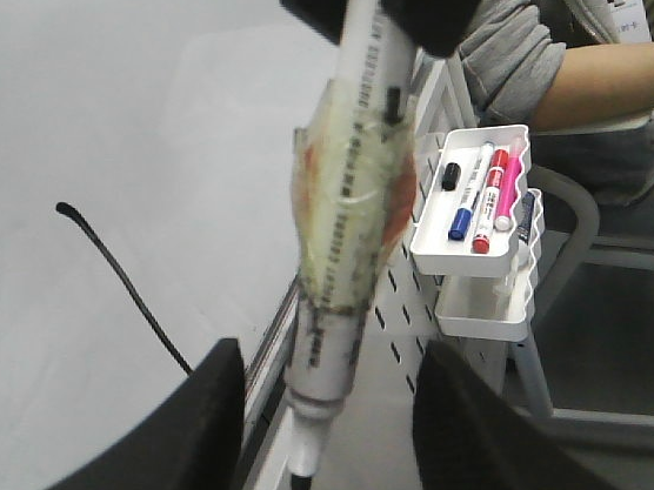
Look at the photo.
- the spot at (451, 235) z distance from camera: 53.6 cm
- distance camera to the spot at (448, 273): 51.8 cm
- the spot at (346, 44) / the spot at (402, 53) distance: 1.1 cm
- the spot at (599, 390) depth estimate: 107.2 cm
- the spot at (402, 53) camera range: 10.2 cm
- d(the spot at (451, 235), the spot at (448, 273)): 3.9 cm
- distance camera to the spot at (401, 328): 49.3 cm
